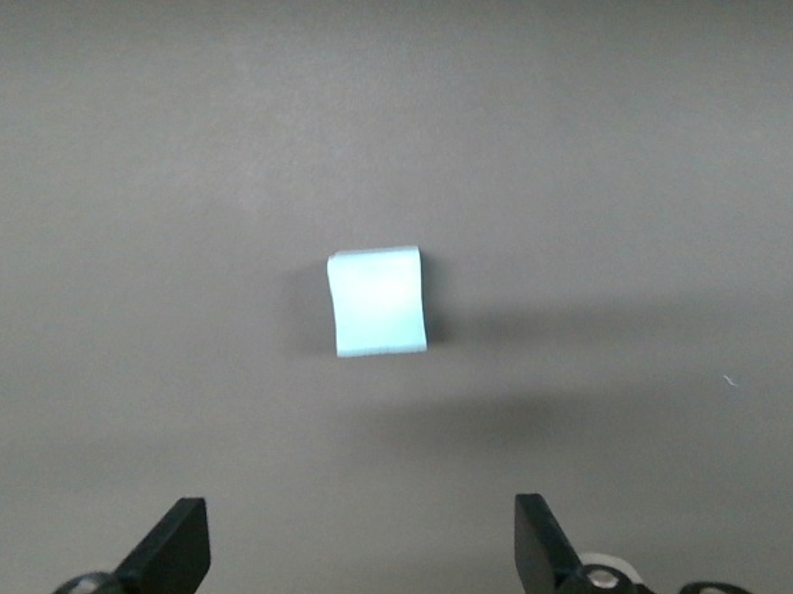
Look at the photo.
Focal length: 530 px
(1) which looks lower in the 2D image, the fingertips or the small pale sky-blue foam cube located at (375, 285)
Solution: the fingertips
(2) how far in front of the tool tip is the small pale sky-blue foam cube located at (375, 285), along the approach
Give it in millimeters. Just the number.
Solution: 166
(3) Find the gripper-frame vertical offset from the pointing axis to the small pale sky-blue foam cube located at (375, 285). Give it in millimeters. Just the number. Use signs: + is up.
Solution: 76
